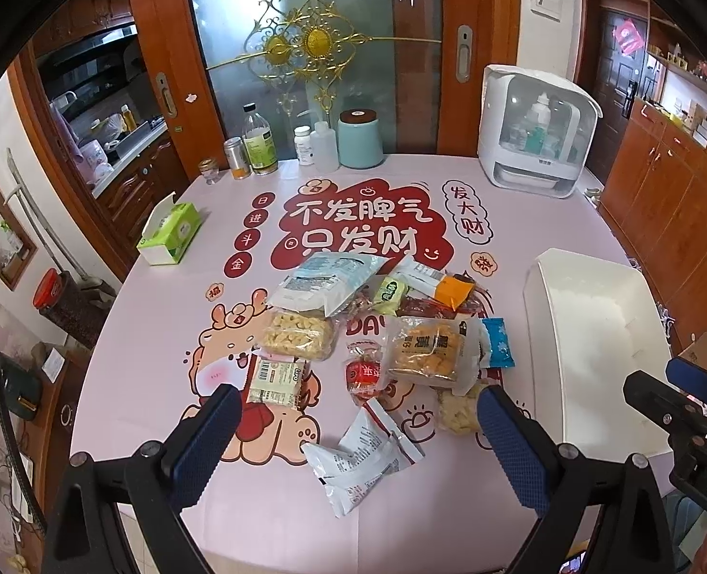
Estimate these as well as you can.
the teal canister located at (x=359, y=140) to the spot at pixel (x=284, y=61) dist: 298 millimetres
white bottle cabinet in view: yes
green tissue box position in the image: (x=169, y=235)
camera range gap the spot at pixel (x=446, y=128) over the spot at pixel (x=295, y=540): 445 millimetres
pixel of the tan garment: no tan garment in this image
